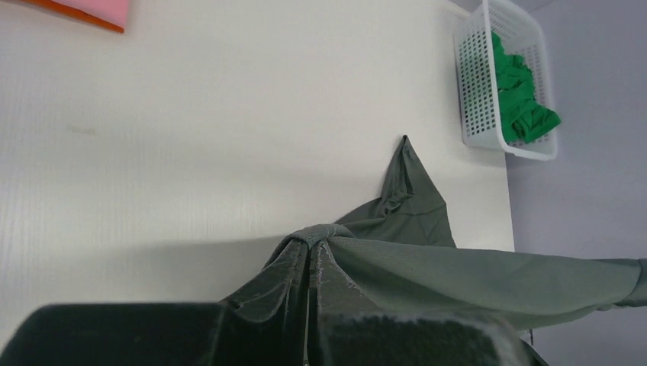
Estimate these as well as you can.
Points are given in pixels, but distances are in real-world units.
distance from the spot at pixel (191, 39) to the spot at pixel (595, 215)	0.850 metres
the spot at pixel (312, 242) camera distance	0.127 metres
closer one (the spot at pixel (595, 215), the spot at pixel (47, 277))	the spot at pixel (47, 277)
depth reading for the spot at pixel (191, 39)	0.421 metres
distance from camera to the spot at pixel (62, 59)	0.342 metres
